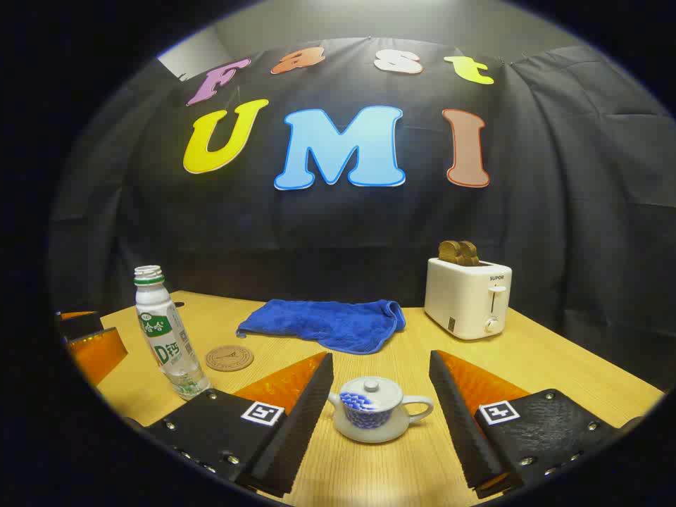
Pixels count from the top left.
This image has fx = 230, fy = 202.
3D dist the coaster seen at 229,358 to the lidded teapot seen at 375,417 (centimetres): 29.4
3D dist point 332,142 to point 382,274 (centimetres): 44.5
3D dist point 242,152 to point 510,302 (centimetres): 100.0
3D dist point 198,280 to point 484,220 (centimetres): 96.3
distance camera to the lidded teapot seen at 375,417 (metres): 0.139
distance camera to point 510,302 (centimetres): 53.4
